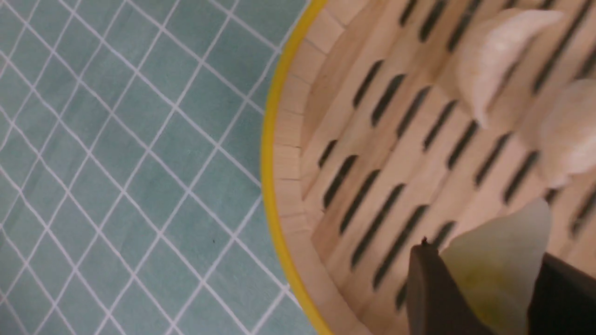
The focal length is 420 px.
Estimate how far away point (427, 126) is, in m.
0.213
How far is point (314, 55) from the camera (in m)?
0.209
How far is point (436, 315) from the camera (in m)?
0.081
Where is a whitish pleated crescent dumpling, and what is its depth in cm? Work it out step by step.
Location: (568, 128)
Edge pixels: (567, 87), (567, 182)
Apparent span = 182 - 87 = 95 px
Real span ~ 4.2 cm
Depth = focal length * real span / apparent span = 420 * 4.2 / 95 = 18.6 cm
